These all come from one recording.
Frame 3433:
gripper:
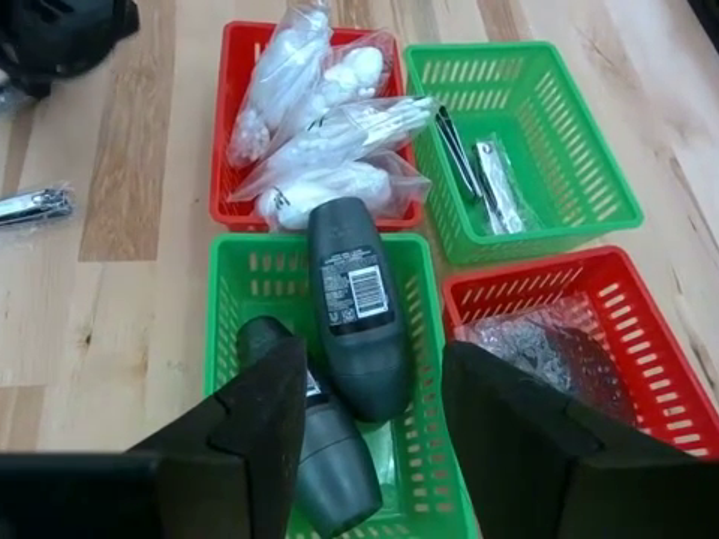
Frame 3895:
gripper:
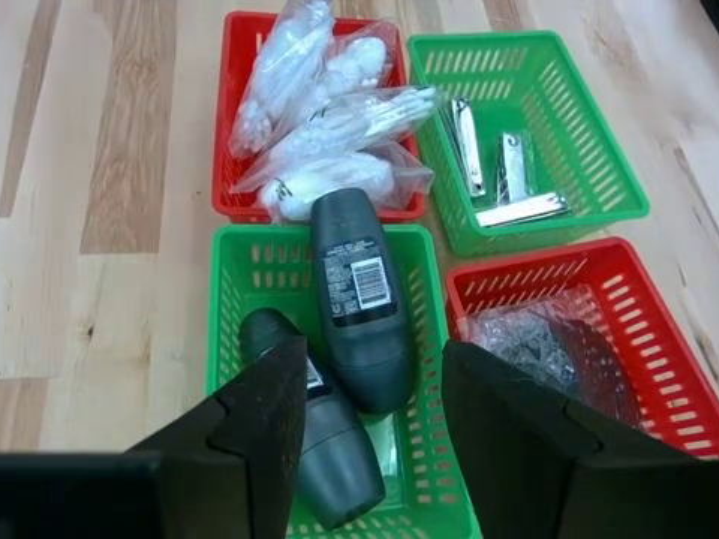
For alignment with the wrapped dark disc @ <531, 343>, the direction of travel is right.
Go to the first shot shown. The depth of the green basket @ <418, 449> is 24.7 cm.
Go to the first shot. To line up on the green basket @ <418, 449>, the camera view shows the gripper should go down.
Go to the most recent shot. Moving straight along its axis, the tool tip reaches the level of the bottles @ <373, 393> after 10.8 cm.
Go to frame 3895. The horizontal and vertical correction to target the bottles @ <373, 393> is 1.2 cm to the right and 8.4 cm down.
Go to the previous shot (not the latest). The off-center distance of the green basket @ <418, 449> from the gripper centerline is 3.6 cm to the right.
